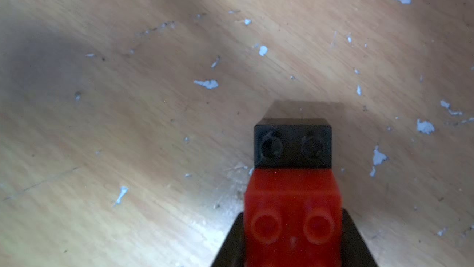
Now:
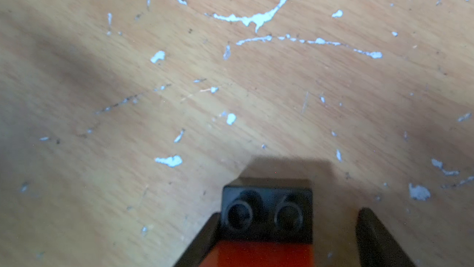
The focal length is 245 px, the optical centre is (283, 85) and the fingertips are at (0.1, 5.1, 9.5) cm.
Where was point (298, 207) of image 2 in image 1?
[320, 140]
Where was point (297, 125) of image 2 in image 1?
[324, 61]
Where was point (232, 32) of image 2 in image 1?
out of view
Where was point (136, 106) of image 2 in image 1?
[174, 31]
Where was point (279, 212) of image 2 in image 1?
[304, 145]
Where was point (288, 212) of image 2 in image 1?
[312, 144]
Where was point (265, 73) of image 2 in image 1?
[296, 9]
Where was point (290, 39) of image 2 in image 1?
out of view
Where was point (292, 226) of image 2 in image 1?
[316, 155]
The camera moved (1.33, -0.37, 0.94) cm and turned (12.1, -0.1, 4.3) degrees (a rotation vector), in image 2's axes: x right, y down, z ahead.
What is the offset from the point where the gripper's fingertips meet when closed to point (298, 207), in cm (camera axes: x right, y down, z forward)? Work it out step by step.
In image 1: (320, 140)
Lens distortion: small
Corrected for the turn = (320, 140) rotated by (-12.1, 0.1, -4.3) degrees = (330, 195)
Shift in x = 330 - 298 = 32 px
Pixels from centre = 330 - 283 = 47 px
Depth = (focal length * move right - pixels from centre * move ahead) / shift = (245 * 1.33 - 47 * 0.94) / 32 = (325.85 - 44.18) / 32 = 281.67 / 32 = 8.8 cm
Right of the camera ~ 0.5 cm
Down from the camera ~ 4.1 cm
Offset = (right, down, depth) - fingertips = (0.5, 4.1, 8.8) - (0.1, 5.1, 9.5) = (0.4, -1.0, -0.7) cm
Between the fingers? maybe
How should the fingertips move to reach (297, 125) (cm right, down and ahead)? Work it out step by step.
In image 1: (324, 61)
Lens distortion: small
Corrected for the turn = (324, 61) rotated by (-12.1, 0.1, -4.3) degrees = (324, 110)
Shift in x = 324 - 297 = 27 px
Pixels from centre = 324 - 283 = 41 px
Depth = (focal length * move right - pixels from centre * move ahead) / shift = (245 * 1.33 - 41 * 0.94) / 27 = (325.85 - 38.54) / 27 = 287.31 / 27 = 10.6 cm
Right of the camera = (x - centre x) * depth / focal length = (297 - 283) * 10.6 / 245 = 0.6 cm
Down from the camera = (y - centre y) * depth / focal length = (125 - 85) * 10.6 / 245 = 1.7 cm
Offset = (right, down, depth) - fingertips = (0.6, 1.7, 10.6) - (0.1, 5.1, 9.5) = (0.5, -3.4, 1.1) cm
Between the fingers? no
